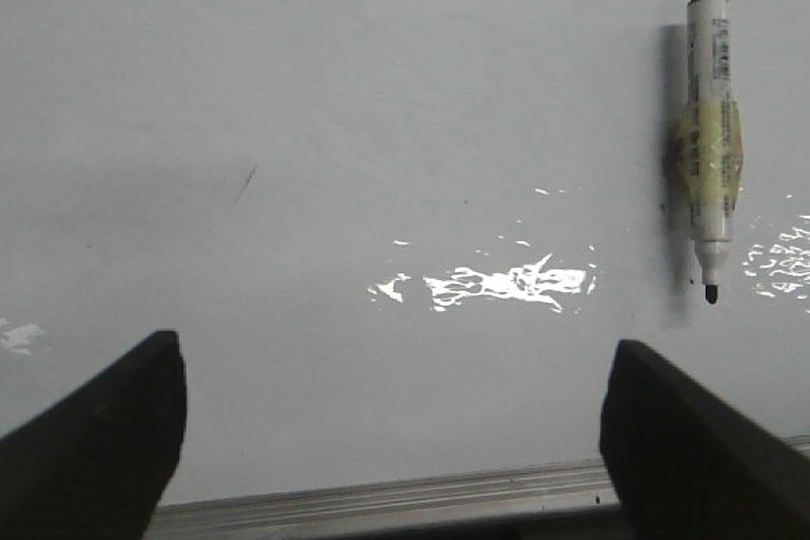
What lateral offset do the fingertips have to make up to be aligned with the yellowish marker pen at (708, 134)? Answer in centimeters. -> 12.8 cm right
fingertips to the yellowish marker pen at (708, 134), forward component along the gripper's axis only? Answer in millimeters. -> about 161 mm
